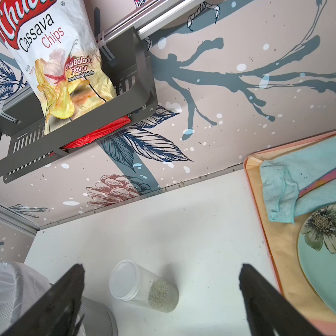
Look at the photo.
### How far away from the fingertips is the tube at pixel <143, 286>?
Approx. 26.0 centimetres.

